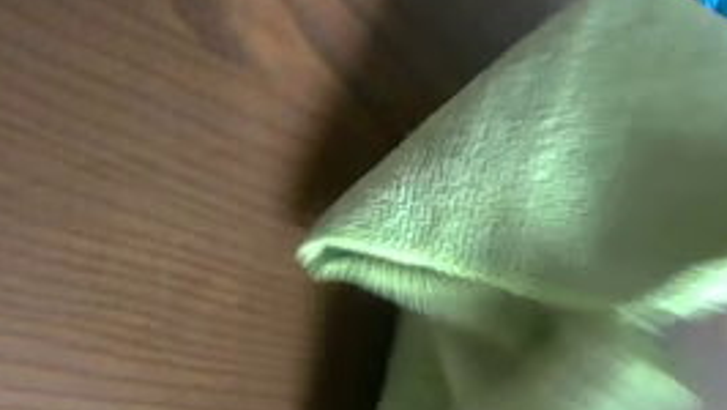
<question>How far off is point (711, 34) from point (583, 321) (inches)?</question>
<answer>3</answer>
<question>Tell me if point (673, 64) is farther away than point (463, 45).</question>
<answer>no</answer>
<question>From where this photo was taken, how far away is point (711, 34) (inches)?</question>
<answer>10</answer>
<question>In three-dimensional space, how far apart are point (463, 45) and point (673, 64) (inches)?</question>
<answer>3</answer>
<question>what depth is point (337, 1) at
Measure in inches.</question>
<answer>10</answer>
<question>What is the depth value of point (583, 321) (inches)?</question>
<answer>10</answer>
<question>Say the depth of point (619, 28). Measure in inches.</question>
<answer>10</answer>
